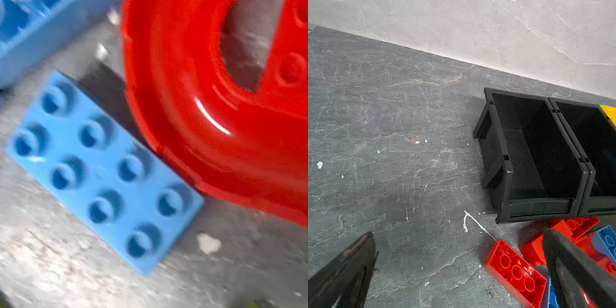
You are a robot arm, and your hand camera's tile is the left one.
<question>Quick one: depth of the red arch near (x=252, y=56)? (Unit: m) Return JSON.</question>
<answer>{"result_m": 0.146}</answer>
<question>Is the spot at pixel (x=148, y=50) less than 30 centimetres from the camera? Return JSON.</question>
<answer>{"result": true}</answer>
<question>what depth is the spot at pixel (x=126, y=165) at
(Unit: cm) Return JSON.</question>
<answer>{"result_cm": 13.4}</answer>
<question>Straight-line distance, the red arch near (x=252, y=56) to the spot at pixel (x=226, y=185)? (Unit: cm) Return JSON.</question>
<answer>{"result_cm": 4.5}</answer>
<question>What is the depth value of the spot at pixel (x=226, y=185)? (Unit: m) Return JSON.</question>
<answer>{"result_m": 0.131}</answer>
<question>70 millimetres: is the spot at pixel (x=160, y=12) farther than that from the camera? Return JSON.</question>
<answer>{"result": true}</answer>
